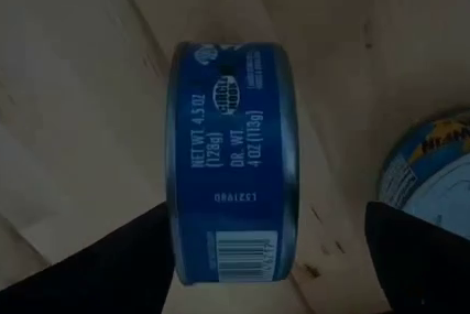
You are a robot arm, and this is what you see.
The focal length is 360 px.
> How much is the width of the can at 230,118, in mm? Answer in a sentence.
The span of the can at 230,118 from edge to edge is 33 mm.
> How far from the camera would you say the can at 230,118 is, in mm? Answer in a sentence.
The depth of the can at 230,118 is 88 mm.
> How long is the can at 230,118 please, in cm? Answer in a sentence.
The true length of the can at 230,118, not its pixel size, is 6.8 cm.
